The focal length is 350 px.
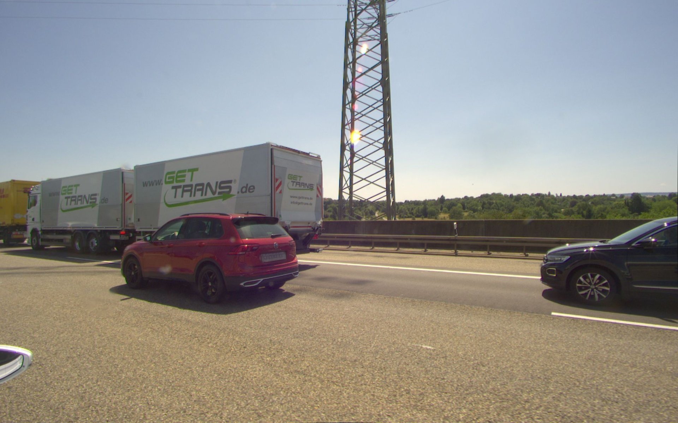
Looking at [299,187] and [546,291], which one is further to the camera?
[299,187]

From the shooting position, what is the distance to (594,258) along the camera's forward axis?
19.7ft

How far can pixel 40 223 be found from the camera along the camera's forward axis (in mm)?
19111

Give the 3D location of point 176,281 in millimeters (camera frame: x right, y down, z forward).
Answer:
(-3214, 1202, 6851)

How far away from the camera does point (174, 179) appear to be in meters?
12.4

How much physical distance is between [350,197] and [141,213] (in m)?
37.2

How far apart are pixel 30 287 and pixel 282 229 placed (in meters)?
6.11

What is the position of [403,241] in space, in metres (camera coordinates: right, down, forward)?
(2.97, 1.05, 15.98)

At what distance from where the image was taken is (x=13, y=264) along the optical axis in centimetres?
1227

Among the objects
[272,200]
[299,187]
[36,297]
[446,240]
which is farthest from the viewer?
[446,240]

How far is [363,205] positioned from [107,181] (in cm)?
3641

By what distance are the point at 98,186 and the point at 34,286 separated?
8.76m

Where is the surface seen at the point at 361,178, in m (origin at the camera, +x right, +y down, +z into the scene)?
(2.69, -4.70, 43.13)

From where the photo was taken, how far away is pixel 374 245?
712 inches

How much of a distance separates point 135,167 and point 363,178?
31.3 metres

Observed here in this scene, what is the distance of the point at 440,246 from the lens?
53.3 ft

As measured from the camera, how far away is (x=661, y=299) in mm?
5598

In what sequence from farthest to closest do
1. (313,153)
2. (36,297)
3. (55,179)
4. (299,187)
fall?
1. (55,179)
2. (313,153)
3. (299,187)
4. (36,297)

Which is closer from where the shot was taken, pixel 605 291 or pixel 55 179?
pixel 605 291

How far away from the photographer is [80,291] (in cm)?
742

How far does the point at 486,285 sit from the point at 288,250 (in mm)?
4623

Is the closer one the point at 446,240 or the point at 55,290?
the point at 55,290

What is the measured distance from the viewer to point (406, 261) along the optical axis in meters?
13.1
